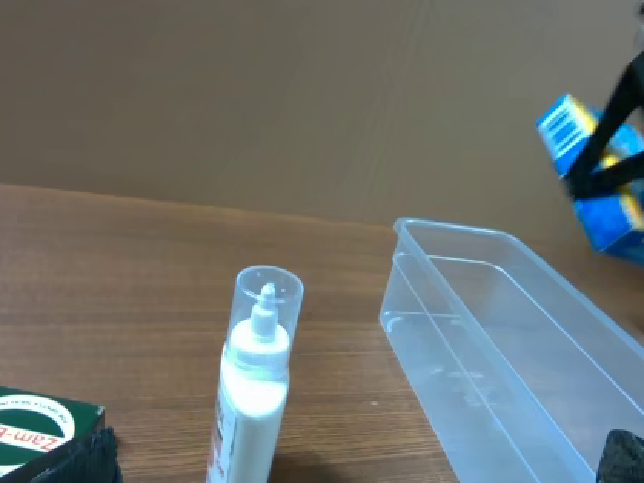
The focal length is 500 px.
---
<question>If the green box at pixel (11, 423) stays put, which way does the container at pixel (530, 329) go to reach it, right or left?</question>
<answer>Left.</answer>
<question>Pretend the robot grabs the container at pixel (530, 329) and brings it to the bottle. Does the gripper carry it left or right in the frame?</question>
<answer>Left.</answer>
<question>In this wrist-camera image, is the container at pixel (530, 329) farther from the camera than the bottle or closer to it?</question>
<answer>Farther.</answer>
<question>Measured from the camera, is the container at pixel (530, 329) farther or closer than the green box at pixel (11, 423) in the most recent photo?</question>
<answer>Farther.</answer>
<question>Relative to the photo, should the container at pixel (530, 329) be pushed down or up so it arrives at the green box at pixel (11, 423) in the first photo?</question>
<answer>Down.</answer>
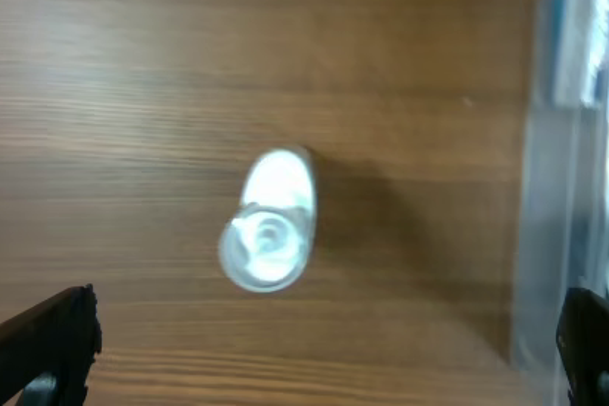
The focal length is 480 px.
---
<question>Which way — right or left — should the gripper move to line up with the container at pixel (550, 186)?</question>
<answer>Right.</answer>
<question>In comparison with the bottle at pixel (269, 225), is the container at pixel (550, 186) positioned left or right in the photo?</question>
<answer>Right.</answer>
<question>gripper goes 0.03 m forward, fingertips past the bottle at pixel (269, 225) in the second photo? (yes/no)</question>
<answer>No.</answer>
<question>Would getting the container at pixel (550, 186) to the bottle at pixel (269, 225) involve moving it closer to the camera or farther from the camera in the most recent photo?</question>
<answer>Closer.</answer>
